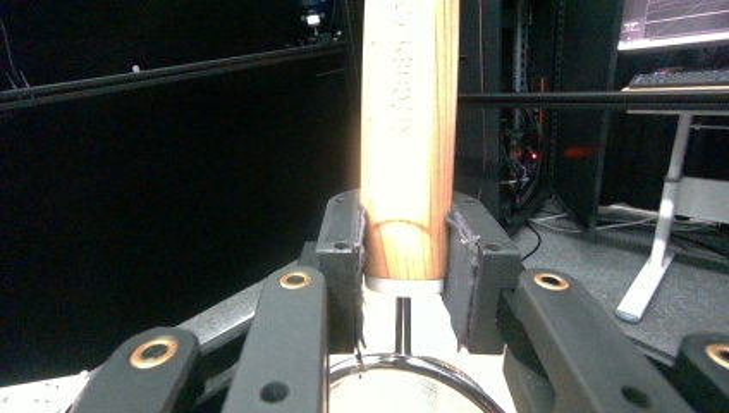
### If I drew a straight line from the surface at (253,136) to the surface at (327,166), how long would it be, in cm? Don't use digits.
thirty-six centimetres

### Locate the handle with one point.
(410,129)

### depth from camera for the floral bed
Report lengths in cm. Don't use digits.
not in view

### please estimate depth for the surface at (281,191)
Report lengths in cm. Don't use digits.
one hundred forty-five centimetres

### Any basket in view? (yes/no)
no

